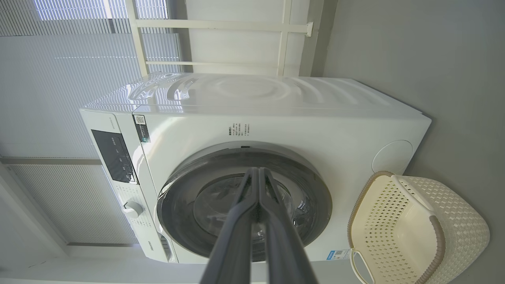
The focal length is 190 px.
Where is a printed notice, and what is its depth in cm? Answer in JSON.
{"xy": [239, 129], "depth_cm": 41.5}
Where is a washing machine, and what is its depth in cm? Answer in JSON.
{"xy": [188, 127], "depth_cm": 40.7}
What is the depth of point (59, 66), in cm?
111.5
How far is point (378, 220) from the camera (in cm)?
53.2
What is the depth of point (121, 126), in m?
0.40
